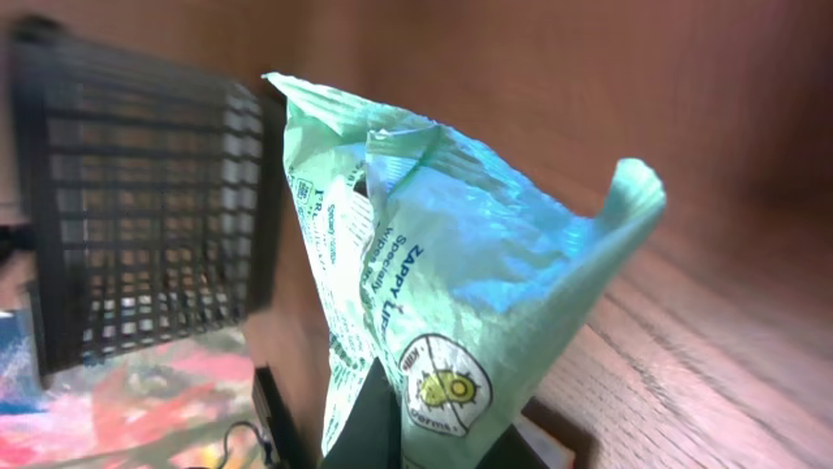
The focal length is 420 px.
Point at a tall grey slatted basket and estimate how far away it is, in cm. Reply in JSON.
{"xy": [149, 176], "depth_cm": 47.7}
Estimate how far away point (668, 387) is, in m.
0.169
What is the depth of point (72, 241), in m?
0.456
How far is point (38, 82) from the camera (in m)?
0.388
